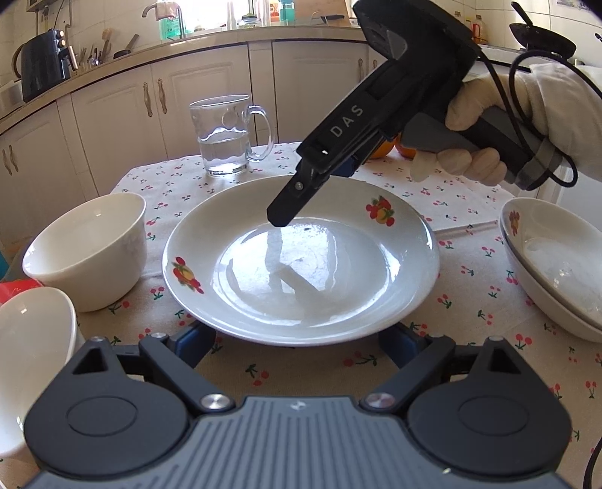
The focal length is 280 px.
I need to know: is pixel [303, 168] nearer the camera than pixel [99, 359] is?
no
Is the white plate at [301, 263] more in the foreground than pixel [166, 108]?
yes
Tell me if pixel [420, 31] is farther away than pixel [464, 151].
no
Estimate the camera's range to pixel [461, 84]. Tell me briefly.
About 0.131 m.
Check whether the distance from the camera to pixel [354, 284] is below 0.12 m.
no
